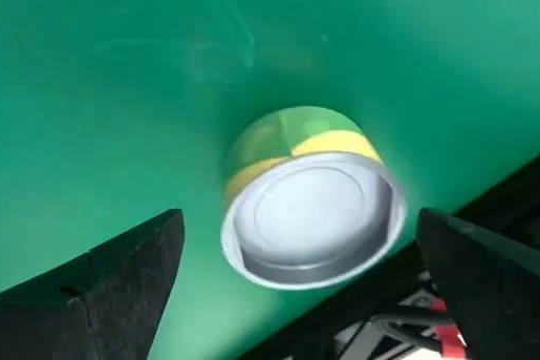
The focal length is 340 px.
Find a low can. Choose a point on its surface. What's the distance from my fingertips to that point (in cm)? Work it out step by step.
Where the fingertips would meet: pixel (310, 227), depth ≈ 10.9 cm
Low can: pixel (309, 213), depth ≈ 12.2 cm
Ahead = object depth − fingertip depth = 12.2 − 10.9 = 1.3 cm
Right of the fingertips ≈ 0.1 cm
Down from the fingertips ≈ -0.3 cm
Total distance = √(ahead² + right² + down²) = √(1.3² + 0.1² + (-0.3)²) = 1.3 cm
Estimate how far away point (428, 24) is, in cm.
11.6
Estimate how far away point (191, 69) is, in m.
0.12
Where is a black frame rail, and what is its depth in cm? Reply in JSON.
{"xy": [531, 182], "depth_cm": 15.8}
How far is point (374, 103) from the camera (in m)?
0.13
